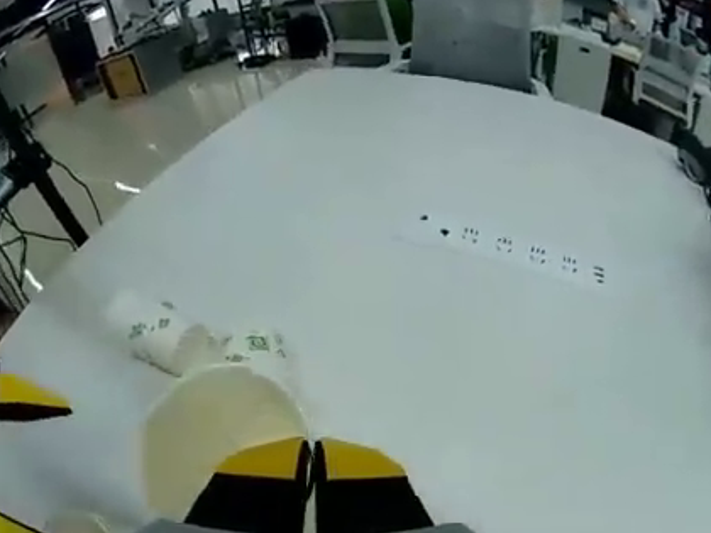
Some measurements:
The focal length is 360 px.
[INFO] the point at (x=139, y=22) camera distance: 317 cm.
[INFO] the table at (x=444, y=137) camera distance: 58 cm.
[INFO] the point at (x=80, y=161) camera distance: 245 cm.
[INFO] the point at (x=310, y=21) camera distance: 307 cm.
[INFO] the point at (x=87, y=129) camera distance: 310 cm.
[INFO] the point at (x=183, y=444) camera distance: 11 cm.
